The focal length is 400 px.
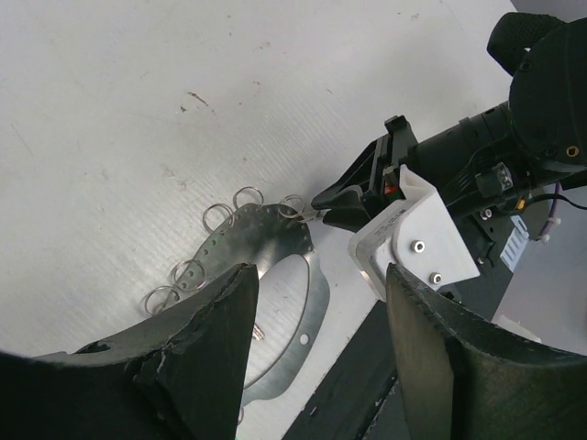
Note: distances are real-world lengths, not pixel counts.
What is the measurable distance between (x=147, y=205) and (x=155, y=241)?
0.087 ft

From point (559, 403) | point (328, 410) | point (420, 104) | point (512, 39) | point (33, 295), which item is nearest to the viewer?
point (559, 403)

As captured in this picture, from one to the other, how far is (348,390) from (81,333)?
20.9cm

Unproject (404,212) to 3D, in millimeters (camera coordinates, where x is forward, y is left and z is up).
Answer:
(186, -53, 4)

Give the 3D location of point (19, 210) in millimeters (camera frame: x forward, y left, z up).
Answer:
(262, 172, 6)

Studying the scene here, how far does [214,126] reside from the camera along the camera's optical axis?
1.077 ft

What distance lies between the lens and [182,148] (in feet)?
1.030

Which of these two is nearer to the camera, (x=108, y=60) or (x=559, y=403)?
(x=559, y=403)

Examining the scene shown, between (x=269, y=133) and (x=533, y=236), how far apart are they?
371 millimetres

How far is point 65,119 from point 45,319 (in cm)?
13.3

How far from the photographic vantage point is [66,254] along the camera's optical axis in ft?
0.879

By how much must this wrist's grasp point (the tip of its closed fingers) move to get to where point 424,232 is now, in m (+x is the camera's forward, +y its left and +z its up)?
(0.029, -0.049, 0.014)

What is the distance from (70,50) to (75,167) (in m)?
0.086

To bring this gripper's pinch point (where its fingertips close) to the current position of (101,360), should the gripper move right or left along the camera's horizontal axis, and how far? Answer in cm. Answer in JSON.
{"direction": "left", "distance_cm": 3.8}

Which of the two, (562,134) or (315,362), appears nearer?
(562,134)

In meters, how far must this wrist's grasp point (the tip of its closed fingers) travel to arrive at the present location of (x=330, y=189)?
0.189

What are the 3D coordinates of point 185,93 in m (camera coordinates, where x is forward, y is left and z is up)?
(0.324, 0.085, 0.101)

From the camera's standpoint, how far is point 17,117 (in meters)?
0.272

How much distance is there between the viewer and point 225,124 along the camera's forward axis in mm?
333

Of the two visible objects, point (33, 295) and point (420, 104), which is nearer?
point (33, 295)

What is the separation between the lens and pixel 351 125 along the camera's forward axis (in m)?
0.389

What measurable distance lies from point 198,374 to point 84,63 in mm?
286

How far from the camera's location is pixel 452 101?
0.462 metres

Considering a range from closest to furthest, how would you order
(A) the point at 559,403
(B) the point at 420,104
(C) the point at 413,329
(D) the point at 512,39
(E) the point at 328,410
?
(A) the point at 559,403 < (C) the point at 413,329 < (D) the point at 512,39 < (E) the point at 328,410 < (B) the point at 420,104

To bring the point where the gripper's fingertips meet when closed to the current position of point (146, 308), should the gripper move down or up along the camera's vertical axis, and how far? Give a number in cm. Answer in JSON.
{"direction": "down", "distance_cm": 4.1}

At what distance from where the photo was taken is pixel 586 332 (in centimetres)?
50.1

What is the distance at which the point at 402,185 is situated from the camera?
208 mm
